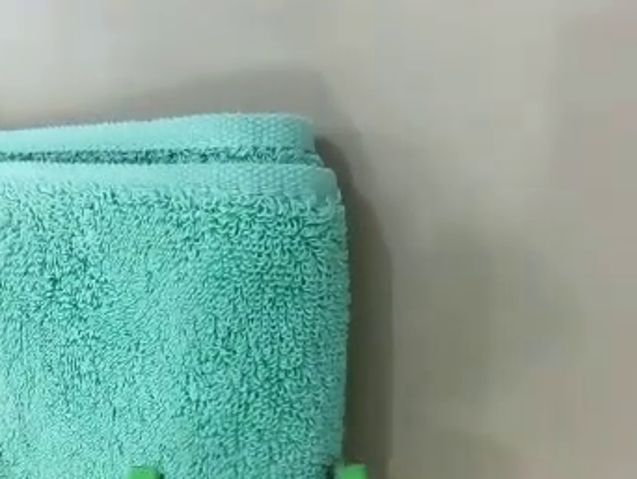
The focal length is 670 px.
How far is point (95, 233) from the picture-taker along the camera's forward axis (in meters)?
0.16

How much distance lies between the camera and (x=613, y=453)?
132 mm

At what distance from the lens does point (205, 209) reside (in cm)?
14.9

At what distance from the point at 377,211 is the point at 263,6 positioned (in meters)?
0.06

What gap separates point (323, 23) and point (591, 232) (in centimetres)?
7.7

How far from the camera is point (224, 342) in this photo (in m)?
0.15

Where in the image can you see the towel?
[131, 310]

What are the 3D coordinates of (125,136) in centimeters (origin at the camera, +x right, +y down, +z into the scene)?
(-4.9, -2.7, 16.8)

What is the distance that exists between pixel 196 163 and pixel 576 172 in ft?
0.27

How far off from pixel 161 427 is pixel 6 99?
5.12 inches

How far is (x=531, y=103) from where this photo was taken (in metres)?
0.14

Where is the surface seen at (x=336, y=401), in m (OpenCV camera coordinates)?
(0.004, 0.036, 0.150)

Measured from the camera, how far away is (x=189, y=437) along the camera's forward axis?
0.493 feet

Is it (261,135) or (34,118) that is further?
(34,118)

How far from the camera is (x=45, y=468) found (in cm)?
18.0

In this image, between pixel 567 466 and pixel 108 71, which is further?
pixel 108 71

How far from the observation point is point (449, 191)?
0.14 m
